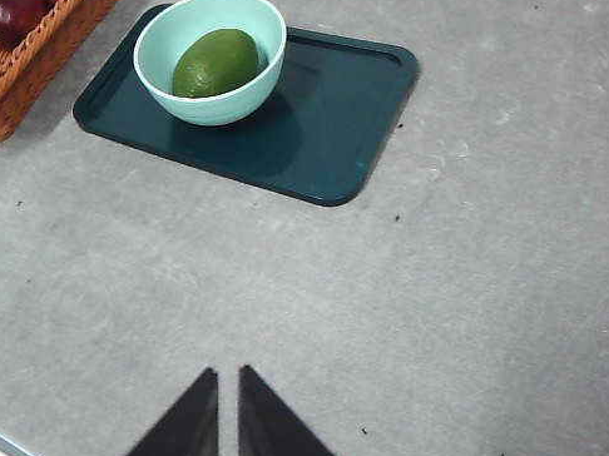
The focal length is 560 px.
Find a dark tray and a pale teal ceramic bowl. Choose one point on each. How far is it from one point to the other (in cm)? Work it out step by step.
Dark tray: at (341, 115), depth ≈ 45.3 cm
Pale teal ceramic bowl: at (159, 48), depth ≈ 45.9 cm
Offset in the image plane ≈ 15.6 cm
Depth offset = 45.9 − 45.3 = 0.6 cm
Total distance = √(offset in the image plane² + depth offset²) = √(15.6² + 0.6²) = 15.6 cm
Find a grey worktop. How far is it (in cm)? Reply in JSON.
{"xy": [191, 290], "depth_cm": 40.1}
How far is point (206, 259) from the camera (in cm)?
41.1
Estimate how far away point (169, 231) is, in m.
0.429
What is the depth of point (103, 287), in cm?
41.4
